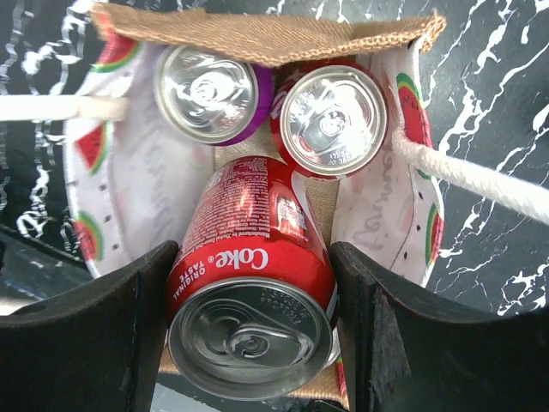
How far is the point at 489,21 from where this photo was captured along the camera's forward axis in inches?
9.56

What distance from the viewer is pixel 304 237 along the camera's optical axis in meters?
0.12

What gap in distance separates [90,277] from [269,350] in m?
0.34

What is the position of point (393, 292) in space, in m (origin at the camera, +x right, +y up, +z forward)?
(0.031, -0.022, 0.087)

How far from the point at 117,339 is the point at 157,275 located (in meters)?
0.03

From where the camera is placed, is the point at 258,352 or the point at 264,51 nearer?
the point at 258,352

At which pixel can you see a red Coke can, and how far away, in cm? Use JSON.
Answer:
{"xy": [252, 283], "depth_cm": 10.2}

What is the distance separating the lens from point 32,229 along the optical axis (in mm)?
362

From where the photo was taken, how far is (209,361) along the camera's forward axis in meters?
0.12

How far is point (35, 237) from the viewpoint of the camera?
366 millimetres

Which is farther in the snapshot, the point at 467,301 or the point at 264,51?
the point at 467,301

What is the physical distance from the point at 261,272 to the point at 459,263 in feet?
0.96

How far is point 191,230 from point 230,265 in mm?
36

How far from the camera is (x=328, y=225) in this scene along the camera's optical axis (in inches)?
12.60

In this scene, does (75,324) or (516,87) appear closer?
(75,324)

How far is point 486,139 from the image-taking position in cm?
27.7

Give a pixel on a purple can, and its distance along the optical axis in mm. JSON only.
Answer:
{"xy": [206, 93], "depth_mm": 171}

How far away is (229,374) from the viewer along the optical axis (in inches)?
4.65

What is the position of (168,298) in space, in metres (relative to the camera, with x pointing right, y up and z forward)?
(-0.036, -0.030, 0.114)
